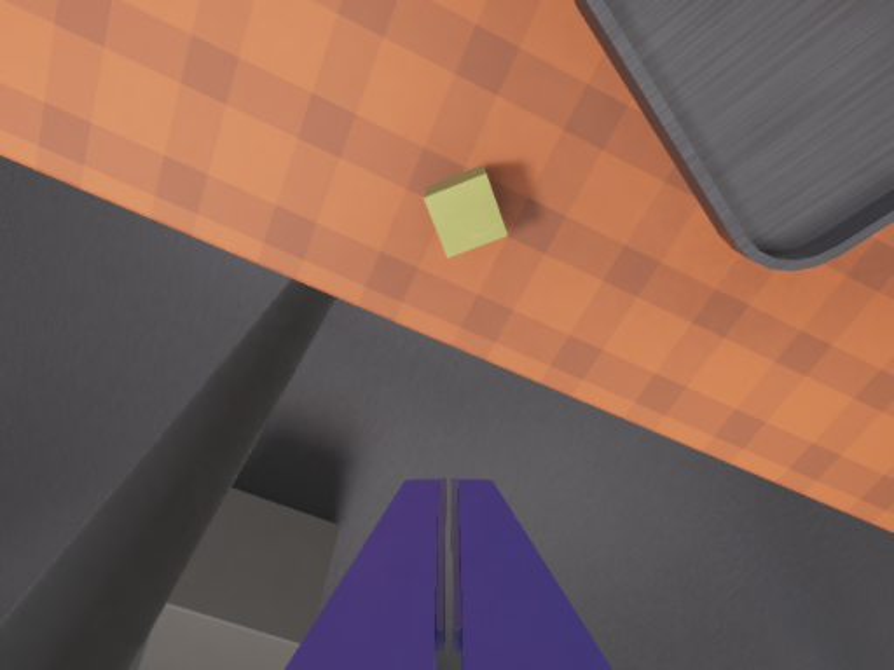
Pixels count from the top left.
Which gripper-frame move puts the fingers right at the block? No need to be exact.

right 1 cm, up 3 cm, forward 10 cm

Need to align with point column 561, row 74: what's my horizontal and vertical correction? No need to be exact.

right 4 cm, up 7 cm

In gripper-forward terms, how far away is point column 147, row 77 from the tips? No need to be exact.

12 cm

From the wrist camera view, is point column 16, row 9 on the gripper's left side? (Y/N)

Y

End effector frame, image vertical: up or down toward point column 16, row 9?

up

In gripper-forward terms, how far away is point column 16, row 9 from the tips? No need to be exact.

12 cm

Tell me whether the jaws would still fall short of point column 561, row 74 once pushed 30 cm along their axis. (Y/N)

N

